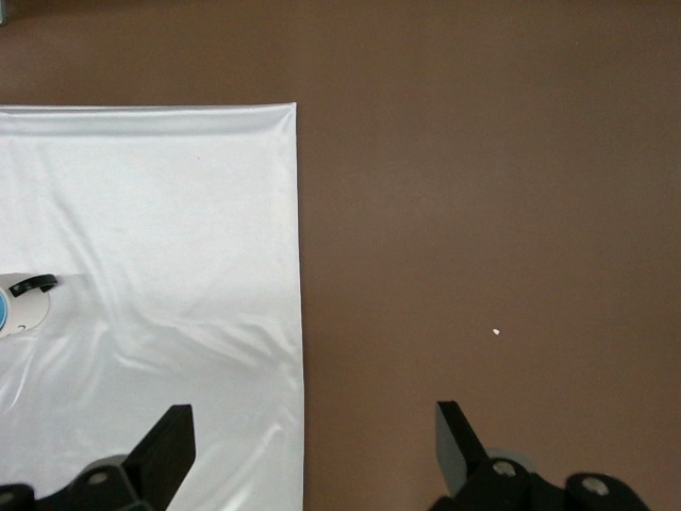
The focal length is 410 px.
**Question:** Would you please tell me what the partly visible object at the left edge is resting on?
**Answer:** It is resting on the white cloth.

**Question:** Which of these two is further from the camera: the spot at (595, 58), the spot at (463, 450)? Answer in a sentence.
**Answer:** Depth comparison of the spot at (595, 58) and the spot at (463, 450): the farther is the spot at (595, 58).

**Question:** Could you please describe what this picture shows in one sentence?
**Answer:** Two black gripper fingers are seen above a brown surface with a shiny white cloth on the left, a partly visible white object with black and blue parts at the left edge, and a tiny white speck on the right.

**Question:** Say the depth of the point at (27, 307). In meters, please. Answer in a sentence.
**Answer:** The depth of the point at (27, 307) is 0.574 metres.

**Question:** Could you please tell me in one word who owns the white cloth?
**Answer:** Unknown

